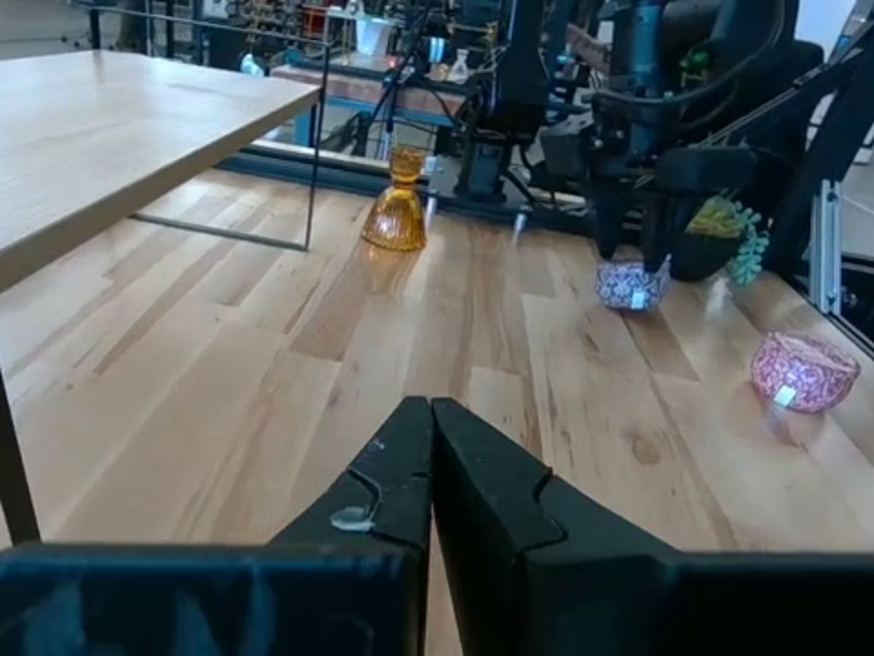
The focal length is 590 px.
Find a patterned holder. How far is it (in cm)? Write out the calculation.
Location: (805, 372)
Endpoints: (786, 404), (818, 341)
Size in pixels = √((818 − 786)² + (404 − 341)²) = 71 px
True size ≈ 5.6 cm
Depth = focal length × true size / size in pixels = 590 × 5.6 / 71 = 46.5 cm
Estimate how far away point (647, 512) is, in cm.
34.0
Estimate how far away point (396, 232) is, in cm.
62.5
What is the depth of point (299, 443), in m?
0.349
